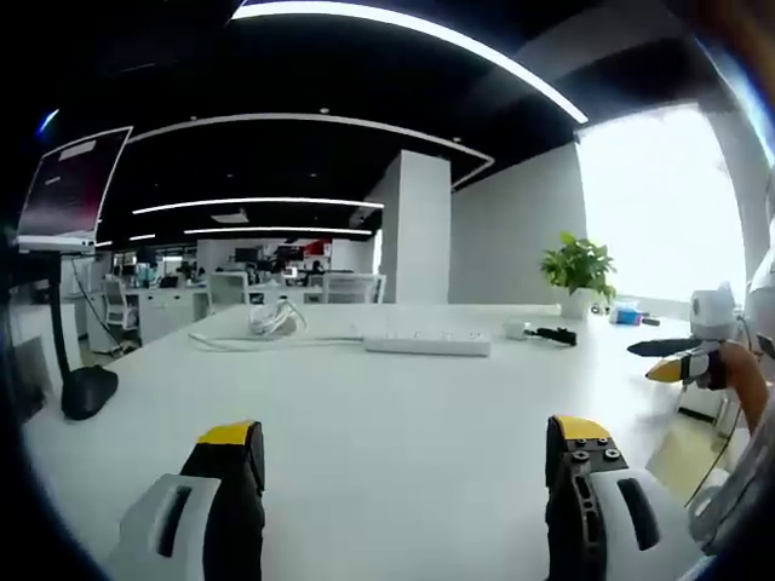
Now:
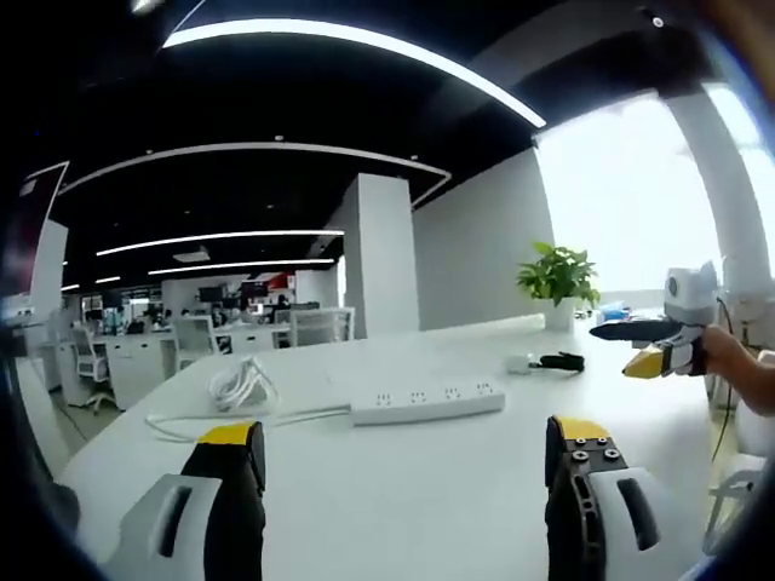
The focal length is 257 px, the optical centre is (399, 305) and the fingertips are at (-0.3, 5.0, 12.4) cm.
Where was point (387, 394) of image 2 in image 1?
[395, 329]
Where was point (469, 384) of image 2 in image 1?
[463, 332]
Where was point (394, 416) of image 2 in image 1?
[398, 347]
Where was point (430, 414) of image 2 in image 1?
[428, 349]
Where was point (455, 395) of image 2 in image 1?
[450, 337]
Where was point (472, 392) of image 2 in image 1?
[465, 338]
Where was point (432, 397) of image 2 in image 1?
[431, 336]
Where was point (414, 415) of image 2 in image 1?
[414, 348]
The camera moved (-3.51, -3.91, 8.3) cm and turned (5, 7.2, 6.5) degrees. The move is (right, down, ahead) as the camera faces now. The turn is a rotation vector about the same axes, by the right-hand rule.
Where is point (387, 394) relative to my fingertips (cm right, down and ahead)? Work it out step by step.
Same point in image 1: (395, 329)
Lens distortion: too large to triangulate
Depth: about 32.2 cm
Right of the camera: about -1.6 cm
Down from the camera: about 11.7 cm
Offset = (right, down, depth) - fingertips = (-1.6, 11.7, 32.2) - (-0.3, 5.0, 12.4) = (-1.3, 6.7, 19.8) cm
Between the fingers? no
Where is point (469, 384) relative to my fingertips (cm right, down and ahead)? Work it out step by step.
Same point in image 1: (463, 332)
Lens distortion: too large to triangulate
Depth: about 33.6 cm
Right of the camera: about 9.7 cm
Down from the camera: about 11.0 cm
Offset = (right, down, depth) - fingertips = (9.7, 11.0, 33.6) - (-0.3, 5.0, 12.4) = (10.0, 6.0, 21.2) cm
Between the fingers? no
